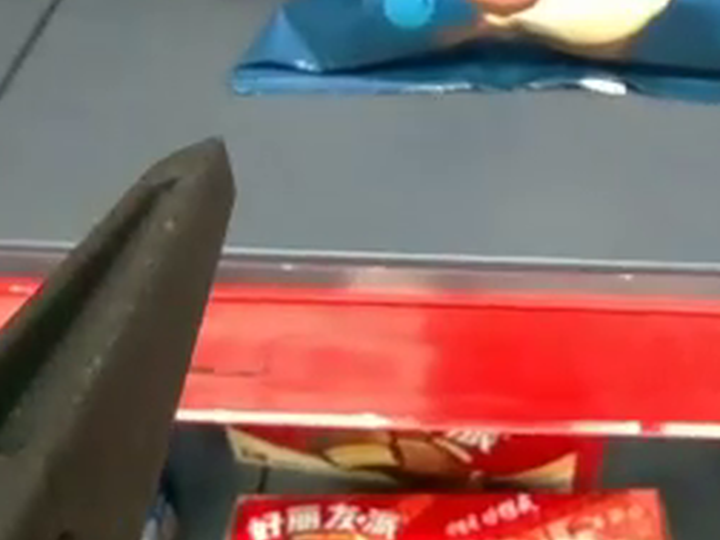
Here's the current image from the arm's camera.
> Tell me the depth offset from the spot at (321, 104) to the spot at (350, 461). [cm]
approx. 34.9 cm
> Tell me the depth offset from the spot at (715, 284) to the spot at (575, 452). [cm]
approx. 35.0 cm
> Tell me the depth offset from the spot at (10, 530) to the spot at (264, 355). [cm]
approx. 18.5 cm
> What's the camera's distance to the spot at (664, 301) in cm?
approx. 23.9 cm
